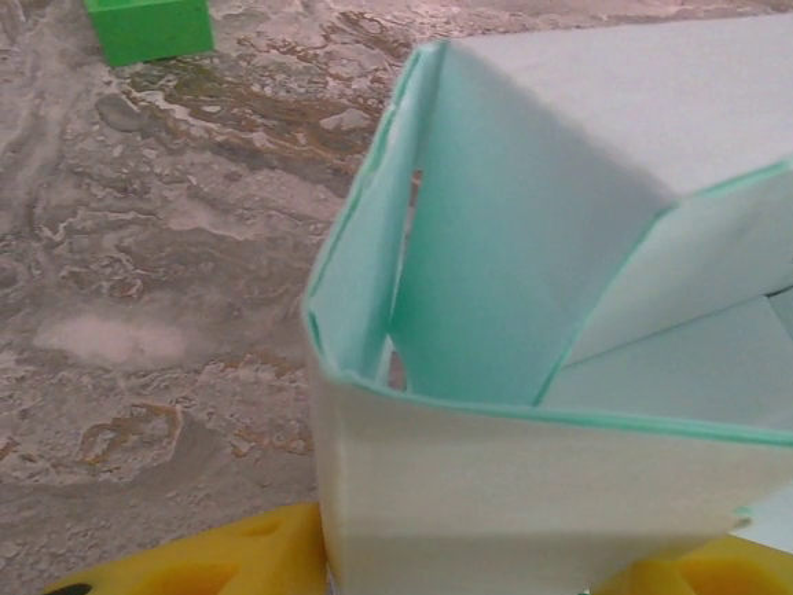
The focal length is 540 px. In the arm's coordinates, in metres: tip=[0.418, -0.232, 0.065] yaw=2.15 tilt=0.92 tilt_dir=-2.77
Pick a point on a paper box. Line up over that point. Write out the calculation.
Paper box: at (550, 509)
Going straight down, the gripper lands at: (454, 533)
Offset right in the image ~ 0.001 m
Offset up in the image ~ -0.001 m
Image right, in the arm's axes = (cos(yaw), sin(yaw)) = (cos(2.15), sin(2.15)) = (-0.547, 0.837)
Image up, in the arm's axes = (-sin(yaw), cos(yaw)) = (-0.837, -0.547)
Move = offset right * image right + offset up * image up = 0.001 * (-0.547, 0.837) + (-0.001) * (-0.837, -0.547) = (0.000, 0.001) m
New position = tip + move = (0.418, -0.232) + (0.000, 0.001) = (0.418, -0.231) m
Distance to move = sqrt(0.000**2 + 0.001**2) = 0.001 m
Lined up before moving (within 0.02 m)? 0.001 < 0.02, so yes
